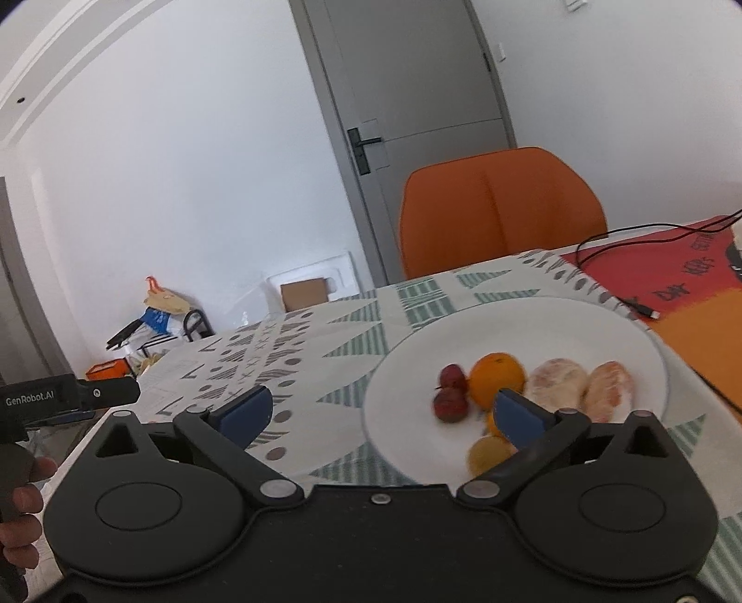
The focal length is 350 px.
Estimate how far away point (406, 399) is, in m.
0.25
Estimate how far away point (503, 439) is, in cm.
17.9
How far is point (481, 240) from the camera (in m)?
0.74
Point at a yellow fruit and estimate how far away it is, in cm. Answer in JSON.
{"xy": [488, 451], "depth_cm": 17.3}
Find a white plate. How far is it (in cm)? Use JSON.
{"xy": [537, 329], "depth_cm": 27.2}
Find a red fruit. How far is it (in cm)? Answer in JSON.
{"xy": [449, 402], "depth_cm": 22.8}
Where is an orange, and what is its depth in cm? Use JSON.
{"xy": [493, 373], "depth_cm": 22.0}
